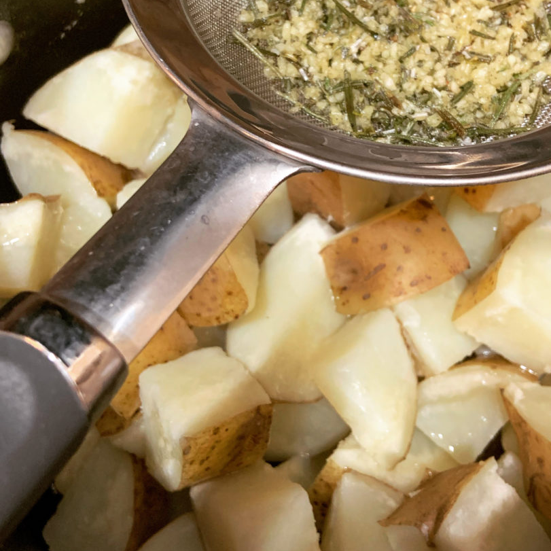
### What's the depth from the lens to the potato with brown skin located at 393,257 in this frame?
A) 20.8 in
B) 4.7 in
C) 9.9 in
C)

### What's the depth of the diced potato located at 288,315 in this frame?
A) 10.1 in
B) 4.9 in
A)

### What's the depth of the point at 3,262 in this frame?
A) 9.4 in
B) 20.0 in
A)

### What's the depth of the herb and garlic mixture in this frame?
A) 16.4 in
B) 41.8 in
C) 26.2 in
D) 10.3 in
D)

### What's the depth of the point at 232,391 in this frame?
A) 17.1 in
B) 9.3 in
B)

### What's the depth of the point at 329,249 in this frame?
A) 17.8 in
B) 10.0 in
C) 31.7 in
B)

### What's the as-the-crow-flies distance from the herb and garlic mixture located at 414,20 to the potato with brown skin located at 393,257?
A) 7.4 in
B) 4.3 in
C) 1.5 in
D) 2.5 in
D)

